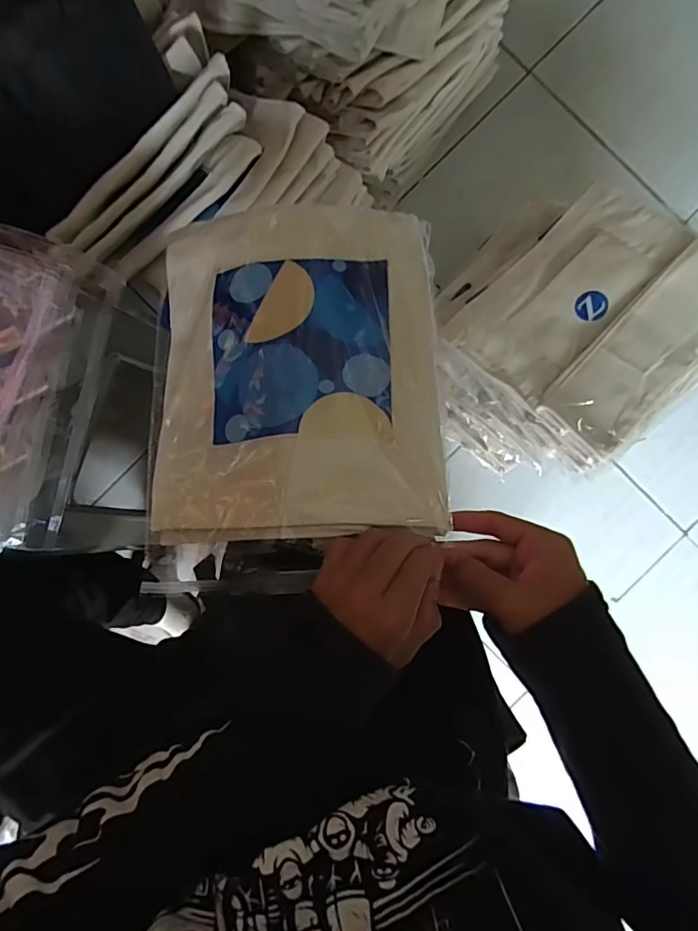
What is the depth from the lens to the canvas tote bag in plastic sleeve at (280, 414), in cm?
42.4
